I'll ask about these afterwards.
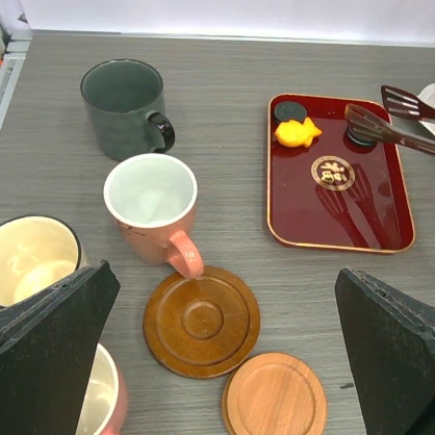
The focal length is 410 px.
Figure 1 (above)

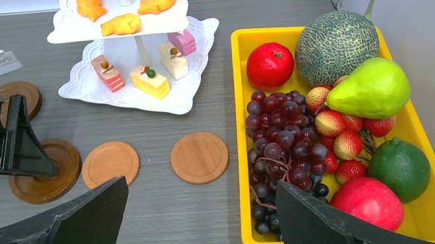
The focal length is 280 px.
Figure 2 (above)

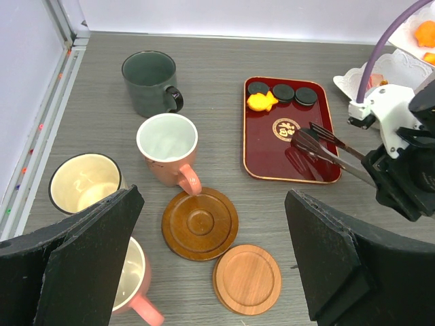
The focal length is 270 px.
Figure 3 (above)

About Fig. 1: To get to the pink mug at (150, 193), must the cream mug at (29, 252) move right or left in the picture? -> Right.
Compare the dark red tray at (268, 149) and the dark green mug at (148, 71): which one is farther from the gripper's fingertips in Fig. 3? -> The dark green mug.
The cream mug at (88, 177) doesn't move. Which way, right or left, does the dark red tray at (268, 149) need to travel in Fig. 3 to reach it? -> Left.
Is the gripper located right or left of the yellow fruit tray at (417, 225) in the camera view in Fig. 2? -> Left.
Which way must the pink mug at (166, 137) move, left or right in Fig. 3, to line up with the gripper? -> Right.
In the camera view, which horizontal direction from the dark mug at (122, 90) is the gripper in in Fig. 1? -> Right.
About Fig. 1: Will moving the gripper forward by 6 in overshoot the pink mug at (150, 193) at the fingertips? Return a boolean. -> False
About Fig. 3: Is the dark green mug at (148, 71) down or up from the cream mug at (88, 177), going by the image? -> Up.
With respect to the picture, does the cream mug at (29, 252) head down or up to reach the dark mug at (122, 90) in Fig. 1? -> Up.
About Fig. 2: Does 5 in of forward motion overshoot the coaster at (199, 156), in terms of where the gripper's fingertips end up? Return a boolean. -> False
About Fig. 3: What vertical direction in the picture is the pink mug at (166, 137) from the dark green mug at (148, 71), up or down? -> Down.
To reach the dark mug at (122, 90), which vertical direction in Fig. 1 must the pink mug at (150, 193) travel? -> Up.
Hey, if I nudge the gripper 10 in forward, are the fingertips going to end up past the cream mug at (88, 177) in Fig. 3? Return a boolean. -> True
